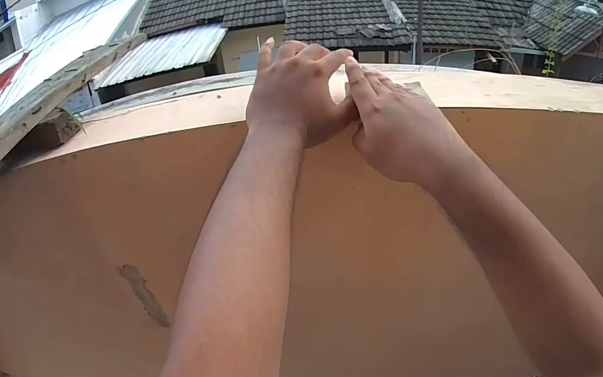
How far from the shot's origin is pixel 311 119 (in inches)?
13.97

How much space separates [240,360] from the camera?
0.577ft

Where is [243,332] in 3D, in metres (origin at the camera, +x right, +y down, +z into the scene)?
(-0.034, 0.079, 0.186)

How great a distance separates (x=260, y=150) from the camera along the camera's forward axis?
322 mm

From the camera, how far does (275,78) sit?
14.73 inches

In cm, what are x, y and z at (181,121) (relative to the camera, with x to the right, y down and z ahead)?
(-14.9, -8.3, 41.7)

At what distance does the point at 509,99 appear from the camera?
39.1 centimetres

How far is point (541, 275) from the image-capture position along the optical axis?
0.22 meters

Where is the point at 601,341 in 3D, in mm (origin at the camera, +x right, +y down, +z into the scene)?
(235, 120, 187)

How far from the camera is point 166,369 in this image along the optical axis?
170 mm

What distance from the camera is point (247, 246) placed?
0.24 metres

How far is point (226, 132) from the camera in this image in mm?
411
